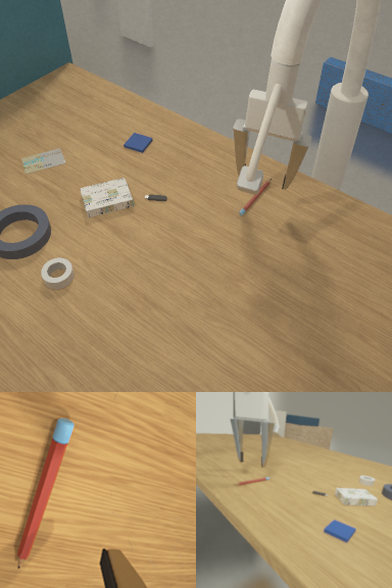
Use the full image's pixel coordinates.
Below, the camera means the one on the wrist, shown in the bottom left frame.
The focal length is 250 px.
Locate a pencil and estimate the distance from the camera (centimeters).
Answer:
(45, 486), 14.4 centimeters

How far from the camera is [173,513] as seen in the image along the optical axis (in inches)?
7.80

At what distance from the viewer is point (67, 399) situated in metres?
0.128

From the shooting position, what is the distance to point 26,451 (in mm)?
138

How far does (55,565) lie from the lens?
0.652 ft

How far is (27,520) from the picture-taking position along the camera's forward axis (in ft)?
0.525

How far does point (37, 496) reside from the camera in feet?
0.490

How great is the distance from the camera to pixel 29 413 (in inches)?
4.98

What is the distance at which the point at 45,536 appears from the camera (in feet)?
0.584
